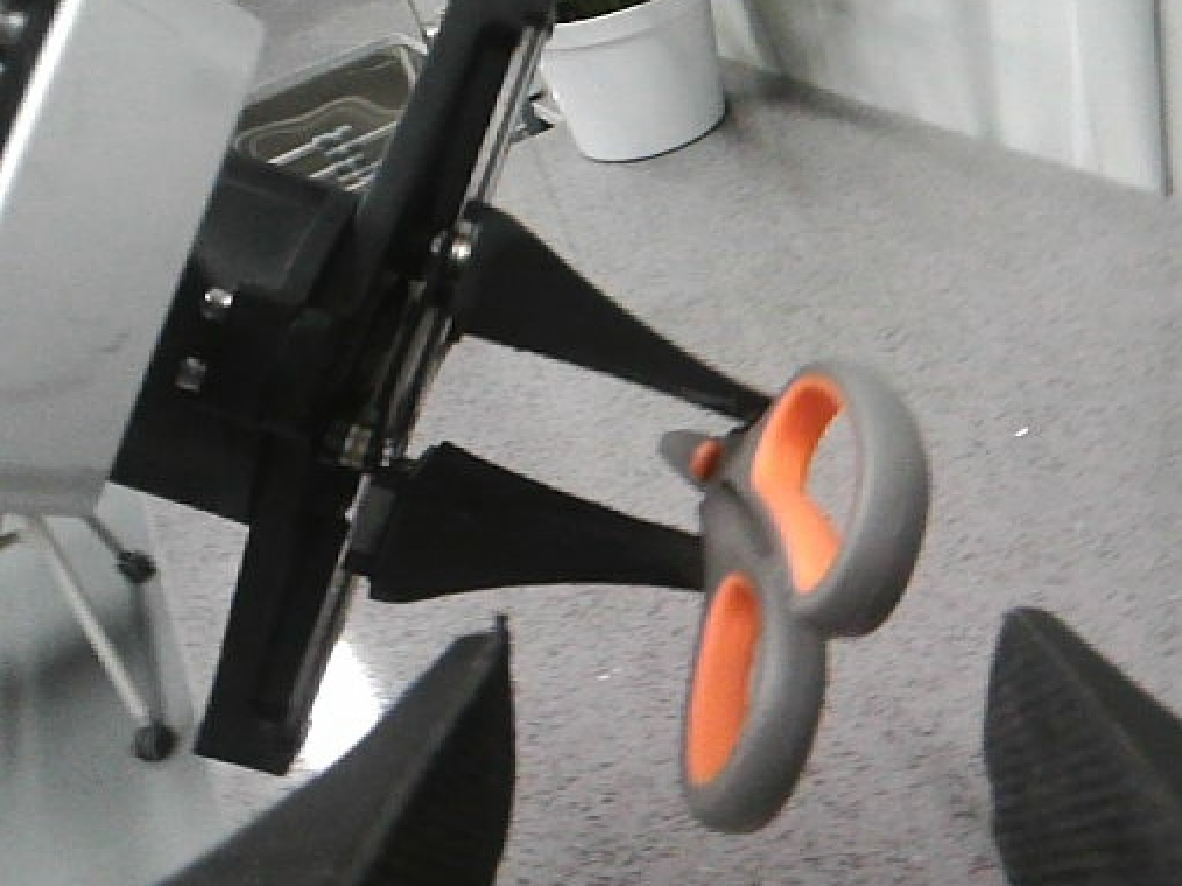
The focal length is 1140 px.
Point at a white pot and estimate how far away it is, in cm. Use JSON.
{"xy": [632, 75], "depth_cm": 97.0}
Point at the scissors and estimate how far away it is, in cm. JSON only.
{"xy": [798, 581], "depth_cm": 17.2}
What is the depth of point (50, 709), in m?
1.512
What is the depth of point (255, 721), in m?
0.214
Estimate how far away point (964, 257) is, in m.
0.759
